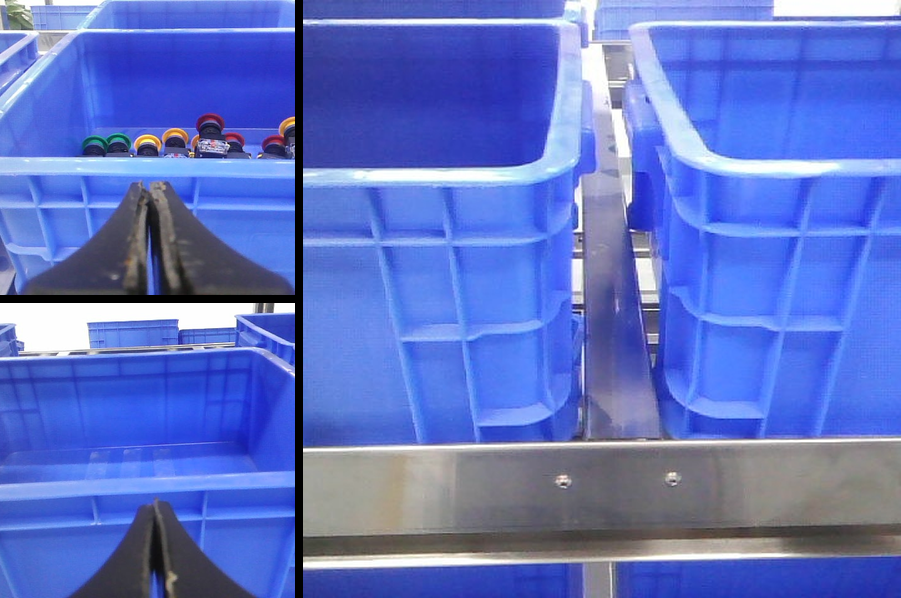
Distance between end-effector fingertips and the box near 138,484? Give it in cm.
Answer:
It measures 6.0 cm.
